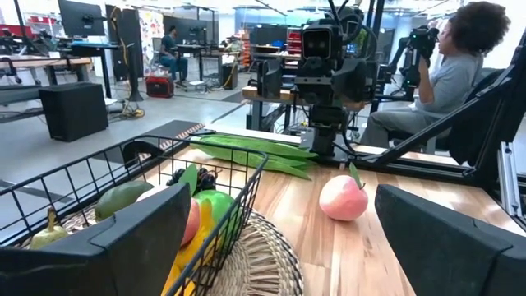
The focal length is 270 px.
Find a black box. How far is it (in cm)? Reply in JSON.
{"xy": [74, 105], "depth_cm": 278.1}
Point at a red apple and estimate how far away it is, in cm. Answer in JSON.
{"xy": [343, 198], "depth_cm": 43.9}
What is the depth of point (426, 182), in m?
0.618
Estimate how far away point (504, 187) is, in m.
0.538
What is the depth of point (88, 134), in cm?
298.9
